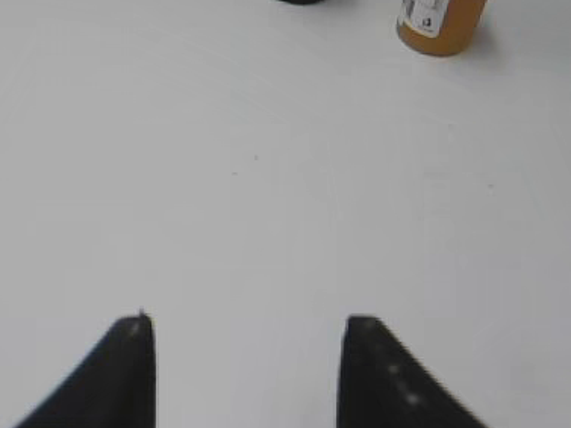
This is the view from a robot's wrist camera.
Tell me the distance between the camera and the surface at (217,191). A rough figure will do.
Answer: Approx. 0.43 m.
The surface at (379,105) vs the surface at (503,403): how much deeper into the scene is the first? A rough figure will do.
Answer: Approx. 0.11 m.
Which one is less deep in the scene, the surface at (17,328) or the surface at (459,108)?
Answer: The surface at (17,328).
Camera distance of the surface at (391,167)? A rough figure will do.
Answer: Approx. 0.46 m.
Length of the straight line joining the surface at (391,167) and the surface at (217,191)? A rough figure will do.
Answer: Approx. 0.11 m.
Depth to the surface at (220,123), please. A rough figure will do.
Answer: Approx. 0.46 m.
how far is it the surface at (17,328) to the surface at (503,403)
A rough figure will do.
Answer: Approx. 0.24 m.
